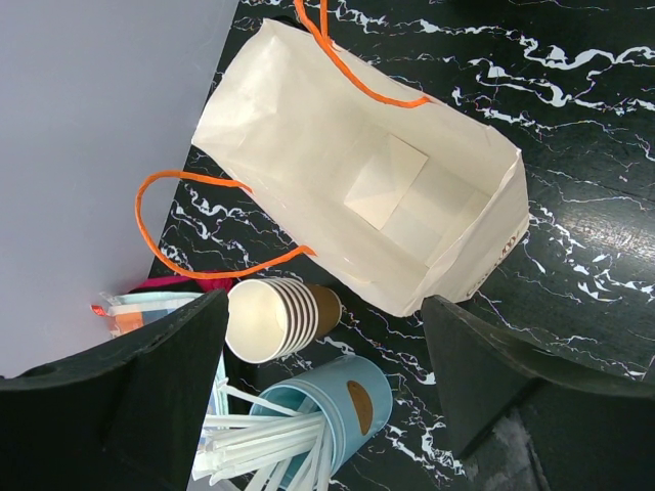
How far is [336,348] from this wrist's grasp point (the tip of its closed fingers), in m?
0.41

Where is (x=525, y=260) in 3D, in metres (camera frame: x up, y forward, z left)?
(-0.012, 0.440, -0.218)

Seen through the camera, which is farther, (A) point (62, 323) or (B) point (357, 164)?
(A) point (62, 323)

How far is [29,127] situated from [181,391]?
21.53 inches

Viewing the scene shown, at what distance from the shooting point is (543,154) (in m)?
0.44

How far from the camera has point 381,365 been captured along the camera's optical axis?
20.24 inches

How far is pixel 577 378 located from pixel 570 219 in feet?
1.35

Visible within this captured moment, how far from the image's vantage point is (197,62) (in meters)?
0.65

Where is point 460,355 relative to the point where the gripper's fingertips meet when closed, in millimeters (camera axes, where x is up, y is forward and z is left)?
(-10, -40, -38)

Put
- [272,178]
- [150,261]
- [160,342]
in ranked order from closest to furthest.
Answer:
[160,342], [272,178], [150,261]

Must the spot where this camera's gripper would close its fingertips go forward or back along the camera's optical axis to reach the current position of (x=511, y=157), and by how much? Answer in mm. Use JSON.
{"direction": "forward", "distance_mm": 64}

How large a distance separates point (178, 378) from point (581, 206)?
17.53 inches

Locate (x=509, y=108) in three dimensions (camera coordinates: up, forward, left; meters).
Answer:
(0.161, 0.455, -0.207)

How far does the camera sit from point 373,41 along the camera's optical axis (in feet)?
1.77

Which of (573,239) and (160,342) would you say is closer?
(160,342)

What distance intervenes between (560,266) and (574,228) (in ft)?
0.14

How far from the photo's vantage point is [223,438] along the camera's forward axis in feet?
1.28

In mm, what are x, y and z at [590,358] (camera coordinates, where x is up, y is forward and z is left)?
(-113, 407, -269)

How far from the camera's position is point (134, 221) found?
666 mm

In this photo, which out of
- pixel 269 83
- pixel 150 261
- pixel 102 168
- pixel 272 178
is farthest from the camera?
pixel 150 261

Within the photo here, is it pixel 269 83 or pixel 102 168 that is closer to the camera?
pixel 269 83

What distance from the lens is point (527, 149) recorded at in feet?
1.46

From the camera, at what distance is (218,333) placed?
5.45 inches

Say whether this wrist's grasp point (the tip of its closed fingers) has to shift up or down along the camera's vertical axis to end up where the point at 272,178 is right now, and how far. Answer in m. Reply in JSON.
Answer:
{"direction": "up", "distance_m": 0.088}

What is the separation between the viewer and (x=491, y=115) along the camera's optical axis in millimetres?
464

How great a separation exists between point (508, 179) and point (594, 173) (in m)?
0.28

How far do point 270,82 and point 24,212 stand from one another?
42.0 centimetres
